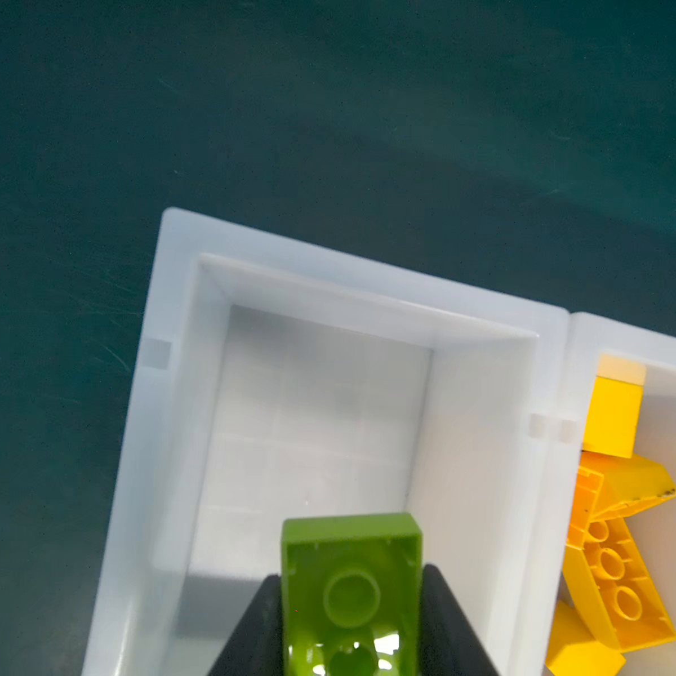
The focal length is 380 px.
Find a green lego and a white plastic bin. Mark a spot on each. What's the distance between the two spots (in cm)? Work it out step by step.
Green lego: pixel (350, 559), depth: about 8.0 cm
White plastic bin: pixel (342, 383), depth: about 18.2 cm
Offset across the image: about 3.1 cm
Depth offset = 18.2 - 8.0 = 10.2 cm
Distance = sqrt(offset across the image^2 + depth offset^2) = sqrt(3.1^2 + 10.2^2) = 10.7 cm
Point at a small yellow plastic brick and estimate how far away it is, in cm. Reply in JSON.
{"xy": [579, 646], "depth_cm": 17.3}
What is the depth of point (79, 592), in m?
0.166
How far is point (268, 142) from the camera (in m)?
0.174
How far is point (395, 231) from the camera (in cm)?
18.5
